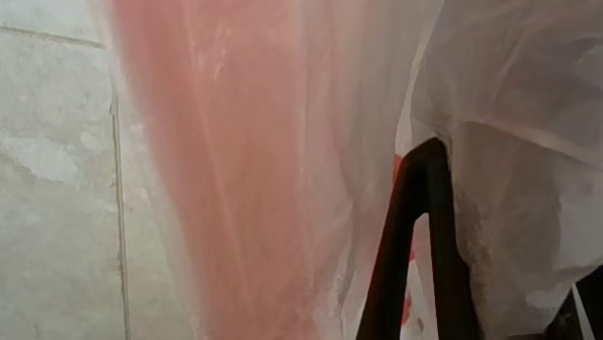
**depth of the spot at pixel (72, 115)
(Unit: inches) Roughly is fine. Answer in JSON.**
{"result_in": 17}

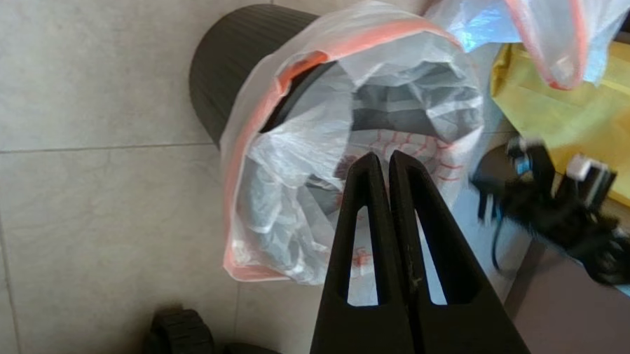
**depth of the spot at pixel (384, 71)
(Unit: inches) Roughly is fine. Answer in JSON.**
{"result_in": 14}

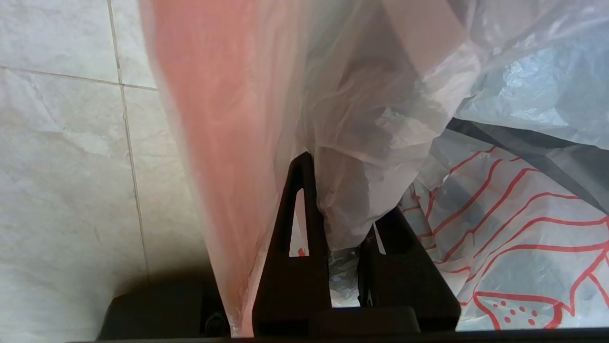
**depth of the spot at pixel (0, 261)
(Unit: inches) Roughly is fine. Answer in JSON.**
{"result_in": 20}

